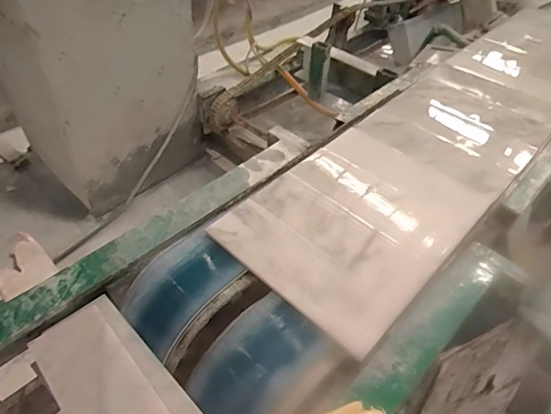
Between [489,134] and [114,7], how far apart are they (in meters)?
1.046

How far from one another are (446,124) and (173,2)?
92.3 centimetres

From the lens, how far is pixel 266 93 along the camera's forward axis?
206.3cm

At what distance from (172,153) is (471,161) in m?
1.211

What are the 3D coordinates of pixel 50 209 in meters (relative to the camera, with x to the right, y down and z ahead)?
(-0.913, 0.009, 1.708)

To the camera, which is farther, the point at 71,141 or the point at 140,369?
the point at 71,141

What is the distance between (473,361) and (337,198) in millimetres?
373

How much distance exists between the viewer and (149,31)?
135.2 centimetres

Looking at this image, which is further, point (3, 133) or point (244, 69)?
point (244, 69)

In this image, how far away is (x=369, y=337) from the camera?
0.577m

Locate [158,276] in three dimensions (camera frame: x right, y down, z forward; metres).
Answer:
(-0.177, 0.106, 0.643)

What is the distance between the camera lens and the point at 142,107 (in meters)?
1.509

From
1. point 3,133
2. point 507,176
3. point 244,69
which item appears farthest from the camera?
point 244,69

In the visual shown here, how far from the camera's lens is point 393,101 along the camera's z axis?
3.098 ft

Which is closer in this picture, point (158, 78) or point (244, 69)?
point (158, 78)

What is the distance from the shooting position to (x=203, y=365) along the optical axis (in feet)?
1.871

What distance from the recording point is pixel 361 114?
92.1cm

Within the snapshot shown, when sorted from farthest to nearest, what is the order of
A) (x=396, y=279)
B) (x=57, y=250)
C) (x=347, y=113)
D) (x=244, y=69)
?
(x=244, y=69), (x=57, y=250), (x=347, y=113), (x=396, y=279)

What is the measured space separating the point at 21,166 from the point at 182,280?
1504mm

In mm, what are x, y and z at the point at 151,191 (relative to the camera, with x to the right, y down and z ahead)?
(-512, -65, 1742)

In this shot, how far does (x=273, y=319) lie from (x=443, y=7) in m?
1.268

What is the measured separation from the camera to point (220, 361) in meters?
0.562

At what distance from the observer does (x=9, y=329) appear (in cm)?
57.2
